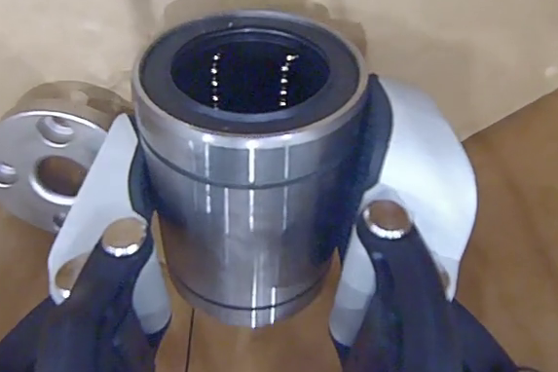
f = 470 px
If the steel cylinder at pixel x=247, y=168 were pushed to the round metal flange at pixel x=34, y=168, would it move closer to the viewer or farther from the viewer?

farther

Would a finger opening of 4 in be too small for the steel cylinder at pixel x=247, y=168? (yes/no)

no

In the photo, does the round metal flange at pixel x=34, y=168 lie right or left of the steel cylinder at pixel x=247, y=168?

left

